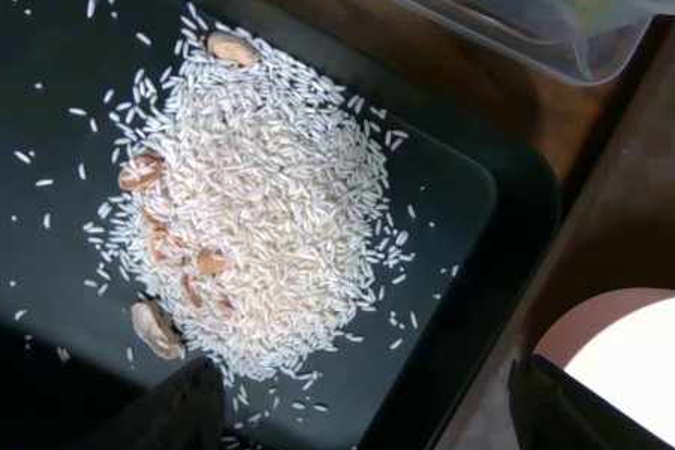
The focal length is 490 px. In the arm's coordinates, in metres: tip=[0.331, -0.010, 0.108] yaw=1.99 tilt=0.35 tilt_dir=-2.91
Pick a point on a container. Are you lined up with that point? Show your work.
Container: pixel (554, 0)
Spot straight below the gripper: (343, 262)
Error right in the picture ≈ 0.077 m
Error up in the picture ≈ 0.102 m
Picture right, in the arm's axes = (cos(yaw), sin(yaw)) = (cos(1.99), sin(1.99)) = (-0.407, 0.913)
Picture up, in the arm's axes = (-sin(yaw), cos(yaw)) = (-0.913, -0.407)
Move = error right × picture right + error up × picture up = 0.077 × (-0.407, 0.913) + 0.102 × (-0.913, -0.407) = (-0.124, 0.029) m
Goal = tip + move = (0.331, -0.010) + (-0.124, 0.029) = (0.207, 0.019) m
Length of the move = √((-0.124)² + 0.029²) = 0.127 m
Lined up (within 0.02 m)? 0.127 ≥ 0.02, so no
